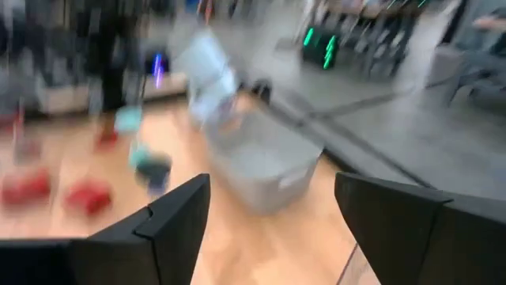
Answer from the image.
Query: Would you mind estimating how wide the red block near (88, 198) is?
Result: approx. 63 millimeters
